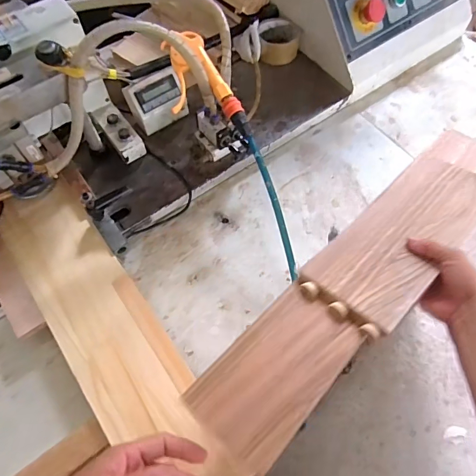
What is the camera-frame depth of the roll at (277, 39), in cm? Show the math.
Edge pixels: (280, 17), (280, 66)
Real span across the line of sight ≈ 9.5 cm
Apparent span = 66 − 17 = 49 px
Focal length ≈ 380 px
Depth = focal length × real span / apparent span = 380 × 9.5 / 49 = 73.7 cm
